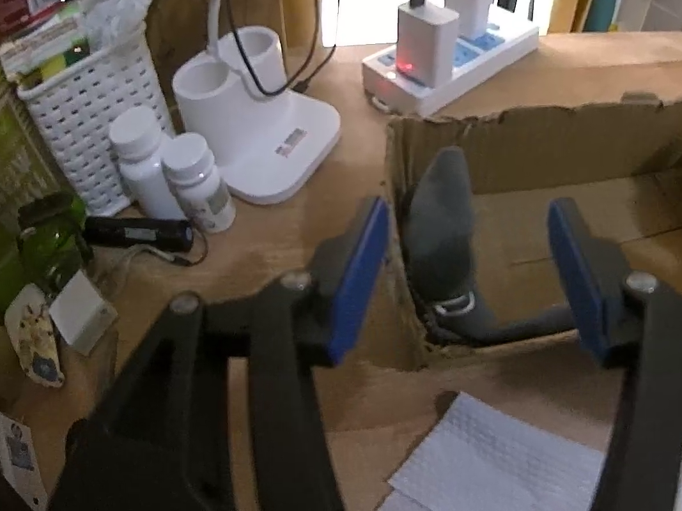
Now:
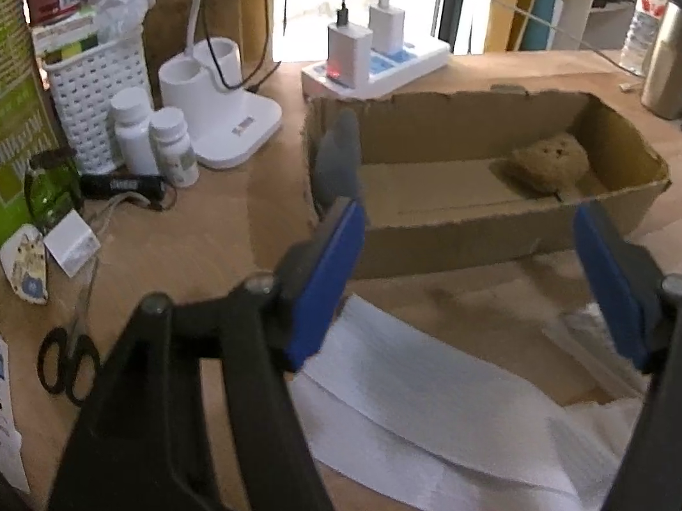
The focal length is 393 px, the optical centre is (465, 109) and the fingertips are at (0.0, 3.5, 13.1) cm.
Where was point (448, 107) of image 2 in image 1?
[569, 124]
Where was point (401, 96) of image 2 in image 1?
[512, 113]
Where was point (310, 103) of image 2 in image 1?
[387, 122]
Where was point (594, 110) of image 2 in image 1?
out of view
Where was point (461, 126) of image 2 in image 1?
[584, 145]
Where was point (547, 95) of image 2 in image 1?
[680, 105]
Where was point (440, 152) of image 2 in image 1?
[555, 178]
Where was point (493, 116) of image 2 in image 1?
[620, 132]
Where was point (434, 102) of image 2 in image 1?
[553, 118]
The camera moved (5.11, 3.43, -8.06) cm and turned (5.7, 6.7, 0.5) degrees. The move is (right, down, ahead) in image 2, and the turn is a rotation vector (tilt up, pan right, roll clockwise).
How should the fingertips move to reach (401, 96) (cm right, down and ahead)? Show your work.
Match in image 1: (512, 113)
Lens distortion: small
Without the rotation = (512, 113) rotated by (-5.7, -6.7, -0.5) degrees = (466, 152)
Parallax in x = 466 − 401 = 65 px
Pixels from centre = 466 − 465 = 1 px
Depth = (focal length × move right − pixels from centre × move ahead) ÷ parallax = (393 × 5.11 − 1 × (-8.06)) ÷ 65 = (2008.23 − (-8.06)) ÷ 65 = 2016.29 ÷ 65 = 31.0 cm
Right of the camera = (x − centre x) × depth ÷ focal length = (401 − 465) × 31.0 ÷ 393 = -5.0 cm
Down from the camera = (y − centre y) × depth ÷ focal length = (96 − 109) × 31.0 ÷ 393 = -1.0 cm
From the fingertips = (right, down, depth) − fingertips = (-5.0, -1.0, 31.0) − (0.0, 3.5, 13.1) = (-5.0, -4.5, 17.9) cm
If I closed now, would that point be between the fingertips? no
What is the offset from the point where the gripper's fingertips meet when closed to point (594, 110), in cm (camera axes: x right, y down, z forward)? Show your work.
Match in image 1: out of view, so can't triangulate
Estimated depth ≈ 36.5 cm
Right of the camera ≈ 12.4 cm
Down from the camera ≈ 0.0 cm
From the fingertips = (right, down, depth) − fingertips = (12.4, 0.0, 36.5) − (0.0, 3.5, 13.1) = (12.4, -3.5, 23.4) cm
If I closed now, would that point be between the fingertips? no
